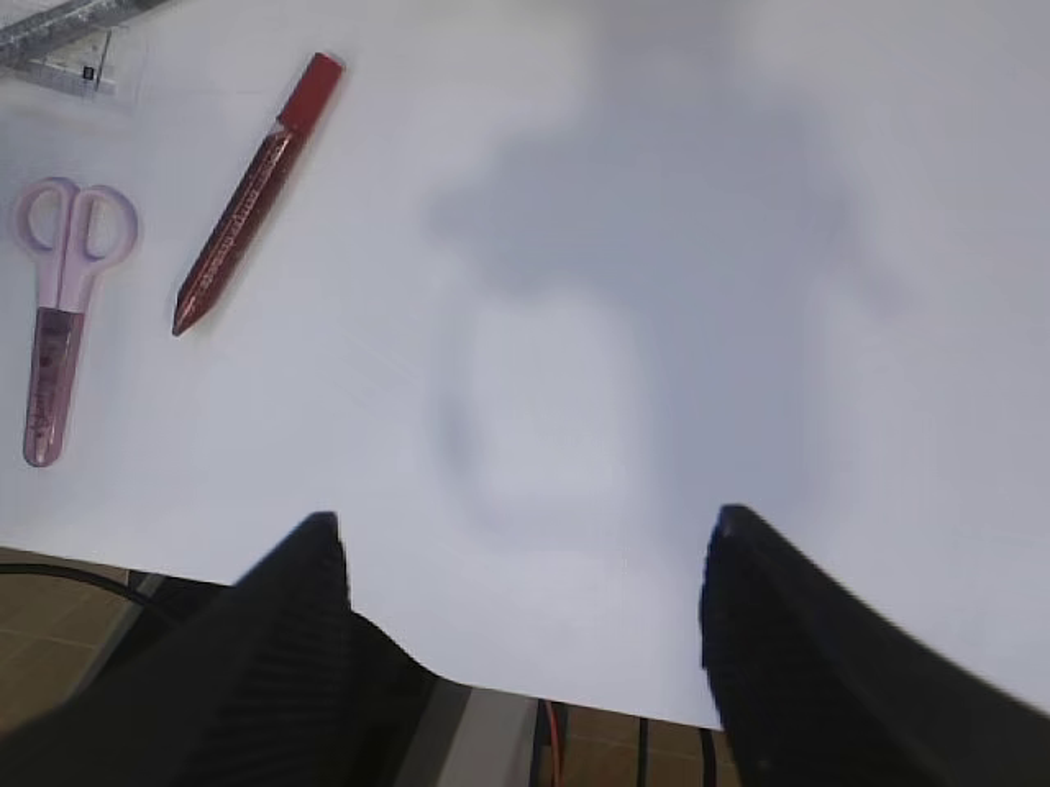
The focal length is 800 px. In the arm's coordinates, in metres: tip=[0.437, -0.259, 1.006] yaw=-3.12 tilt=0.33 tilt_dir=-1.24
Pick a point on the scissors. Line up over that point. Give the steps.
Scissors: at (68, 266)
Going straight down, the gripper lands at: (564, 365)
Offset right in the image: about -0.211 m
Offset up in the image: about 0.040 m
Image right, in the arm's axes = (cos(yaw), sin(yaw)) = (cos(-3.12), sin(-3.12)) = (-1.000, -0.022)
Image up, in the arm's axes = (-sin(yaw), cos(yaw)) = (0.022, -1.000)
Move = offset right * image right + offset up * image up = -0.211 * (-1.000, -0.022) + 0.040 * (0.022, -1.000) = (0.212, -0.035) m
Goal = tip + move = (0.437, -0.259) + (0.212, -0.035) = (0.649, -0.294) m
Distance to move = sqrt(0.212^2 + (-0.035)^2) = 0.215 m
Lined up before moving (within 0.02 m)? 0.215 >= 0.02, so no
